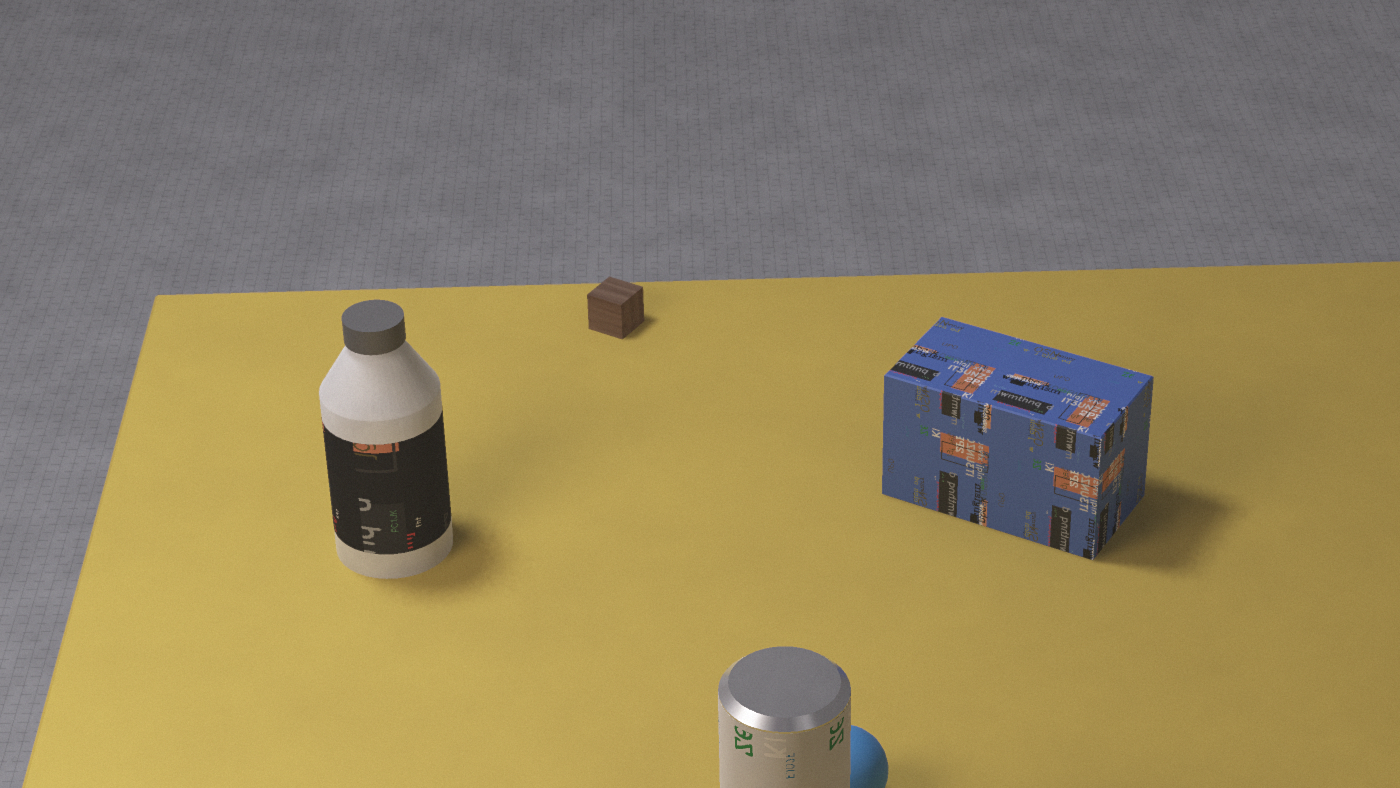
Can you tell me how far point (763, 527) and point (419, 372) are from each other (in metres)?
0.198

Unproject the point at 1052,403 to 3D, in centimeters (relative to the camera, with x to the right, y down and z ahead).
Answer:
(17.4, 0.5, 140.7)

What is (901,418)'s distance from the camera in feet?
4.727

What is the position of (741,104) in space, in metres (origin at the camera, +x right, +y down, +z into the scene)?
(0.047, -0.325, 3.205)

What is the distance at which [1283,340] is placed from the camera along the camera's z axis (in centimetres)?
159.0

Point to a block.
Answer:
[615, 307]

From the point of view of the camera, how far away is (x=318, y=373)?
5.189 ft

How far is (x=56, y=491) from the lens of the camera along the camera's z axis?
8.510ft

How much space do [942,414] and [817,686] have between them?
321 millimetres

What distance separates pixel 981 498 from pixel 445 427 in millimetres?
297

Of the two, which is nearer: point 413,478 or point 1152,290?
point 413,478

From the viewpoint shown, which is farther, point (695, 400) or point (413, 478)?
point (695, 400)

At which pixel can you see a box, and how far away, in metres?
[1016, 436], 1.408 metres

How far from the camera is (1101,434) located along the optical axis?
1384 mm

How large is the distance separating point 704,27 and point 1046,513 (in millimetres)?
2019

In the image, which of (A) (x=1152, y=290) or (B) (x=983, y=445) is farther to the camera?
(A) (x=1152, y=290)

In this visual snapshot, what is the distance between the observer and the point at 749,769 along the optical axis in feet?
3.710

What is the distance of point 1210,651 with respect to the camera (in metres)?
1.360

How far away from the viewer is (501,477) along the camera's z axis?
1493 mm
